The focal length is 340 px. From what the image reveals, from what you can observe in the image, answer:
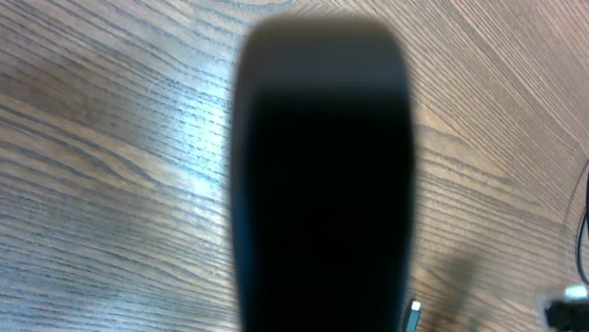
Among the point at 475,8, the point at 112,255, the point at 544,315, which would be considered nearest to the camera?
the point at 112,255

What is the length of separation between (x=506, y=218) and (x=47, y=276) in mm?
395

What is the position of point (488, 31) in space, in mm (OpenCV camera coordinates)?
(178, -124, 307)

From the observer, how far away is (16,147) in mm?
158

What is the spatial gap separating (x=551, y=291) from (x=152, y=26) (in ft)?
1.751

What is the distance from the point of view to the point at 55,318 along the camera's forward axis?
171 mm

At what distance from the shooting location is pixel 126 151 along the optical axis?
0.178 meters

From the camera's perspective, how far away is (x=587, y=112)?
42.0 centimetres

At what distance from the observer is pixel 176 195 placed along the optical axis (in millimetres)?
192

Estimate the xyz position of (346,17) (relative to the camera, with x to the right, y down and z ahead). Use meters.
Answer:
(0.035, -0.100, 0.232)

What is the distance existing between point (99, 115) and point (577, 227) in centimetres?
56.4

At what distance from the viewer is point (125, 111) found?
0.176m

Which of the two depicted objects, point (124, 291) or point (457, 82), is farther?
point (457, 82)

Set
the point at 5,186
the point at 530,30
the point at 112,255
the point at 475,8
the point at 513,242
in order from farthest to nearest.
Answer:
the point at 513,242, the point at 530,30, the point at 475,8, the point at 112,255, the point at 5,186

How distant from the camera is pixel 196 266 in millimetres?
201

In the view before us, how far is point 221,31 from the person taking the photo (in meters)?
0.195

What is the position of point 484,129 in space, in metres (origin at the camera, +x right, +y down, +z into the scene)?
(0.182, -0.035, 0.319)

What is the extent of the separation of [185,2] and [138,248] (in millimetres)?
133

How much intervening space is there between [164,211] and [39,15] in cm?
10.5

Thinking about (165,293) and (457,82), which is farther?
(457,82)

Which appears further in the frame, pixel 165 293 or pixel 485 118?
pixel 485 118

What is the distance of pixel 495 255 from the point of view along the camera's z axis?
35.2 cm

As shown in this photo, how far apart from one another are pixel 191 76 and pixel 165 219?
0.079 m
